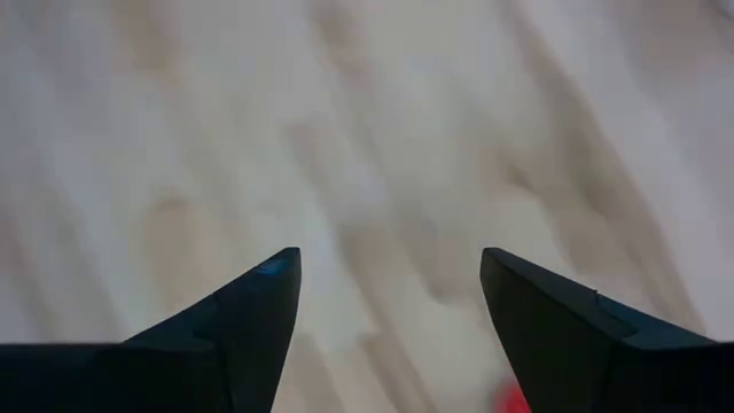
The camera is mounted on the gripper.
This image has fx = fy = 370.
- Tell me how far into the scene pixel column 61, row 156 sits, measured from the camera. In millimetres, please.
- Depth: 282 mm.
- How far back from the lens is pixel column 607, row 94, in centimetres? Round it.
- It's 23 cm away.
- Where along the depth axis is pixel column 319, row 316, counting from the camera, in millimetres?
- Depth: 257 mm.
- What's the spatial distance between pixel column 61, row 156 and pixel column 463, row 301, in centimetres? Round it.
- Best guess: 32 cm.
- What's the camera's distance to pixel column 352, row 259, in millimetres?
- I'd say 253 mm.
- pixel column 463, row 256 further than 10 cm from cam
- Yes
